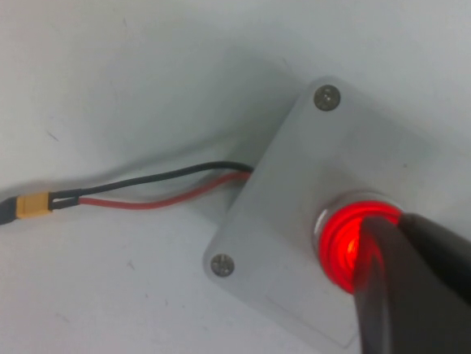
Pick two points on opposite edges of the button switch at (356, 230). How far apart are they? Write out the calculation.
Actual span ~ 2.4 cm
Edges: (327, 276), (375, 201)
Span in pixels = sqrt((375 - 327)**2 + (276 - 201)**2) = 89 px
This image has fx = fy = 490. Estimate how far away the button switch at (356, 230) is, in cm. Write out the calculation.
Depth = focal length * actual span / span in pixels = 490 * 2.4 / 89 = 13.2 cm
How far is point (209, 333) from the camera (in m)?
0.225
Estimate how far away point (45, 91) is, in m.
0.231
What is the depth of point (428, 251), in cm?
8.8
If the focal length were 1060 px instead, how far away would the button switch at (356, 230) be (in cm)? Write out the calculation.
Depth = focal length * actual span / span in pixels = 1060 * 2.4 / 89 = 28.6 cm
